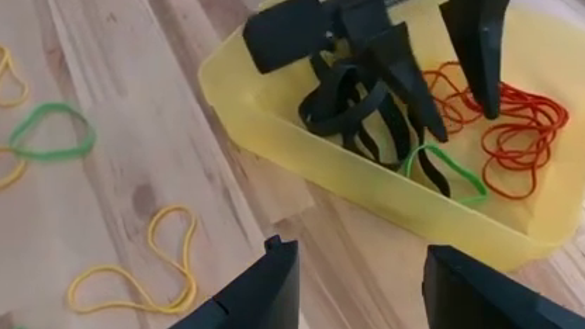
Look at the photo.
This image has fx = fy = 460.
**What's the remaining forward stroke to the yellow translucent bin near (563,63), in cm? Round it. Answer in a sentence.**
Along where the gripper points, the separation between its tips and the yellow translucent bin near (563,63) is 29 cm.

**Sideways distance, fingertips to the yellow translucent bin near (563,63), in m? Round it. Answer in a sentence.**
The lateral offset of the yellow translucent bin near (563,63) from the gripper fingertips is 0.19 m to the right.

